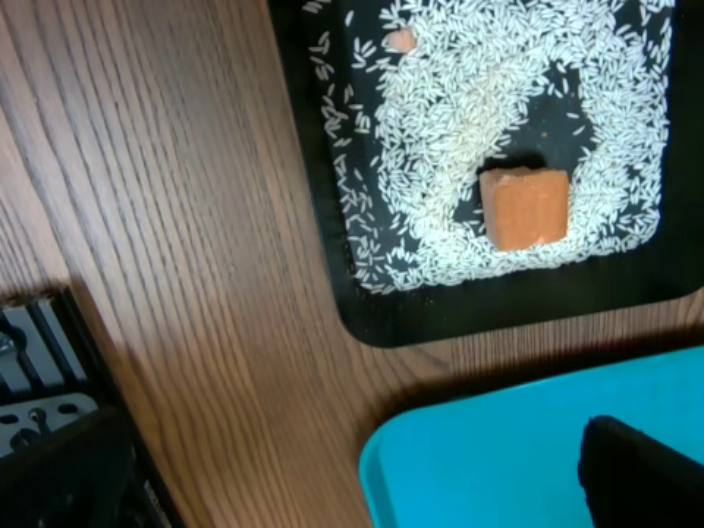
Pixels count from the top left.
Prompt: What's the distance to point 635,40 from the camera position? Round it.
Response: 22 centimeters

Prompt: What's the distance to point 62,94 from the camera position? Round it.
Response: 22 centimeters

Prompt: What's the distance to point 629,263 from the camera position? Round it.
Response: 26 centimeters

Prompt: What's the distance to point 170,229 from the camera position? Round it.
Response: 25 centimeters

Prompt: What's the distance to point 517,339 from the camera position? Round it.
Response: 28 centimeters

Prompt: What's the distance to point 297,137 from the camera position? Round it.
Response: 23 centimeters

